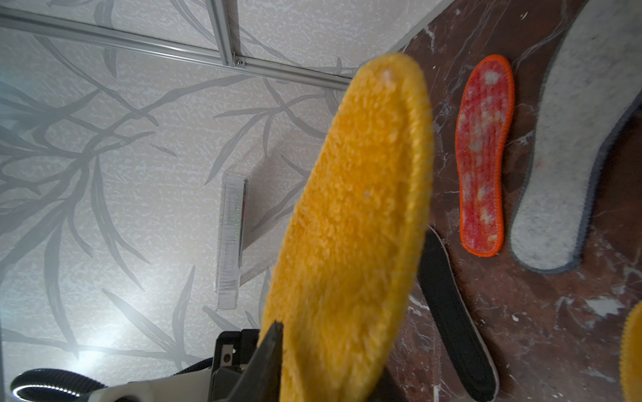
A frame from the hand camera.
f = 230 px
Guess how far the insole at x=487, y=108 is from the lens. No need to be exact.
About 29 cm.
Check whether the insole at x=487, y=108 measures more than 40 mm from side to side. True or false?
True
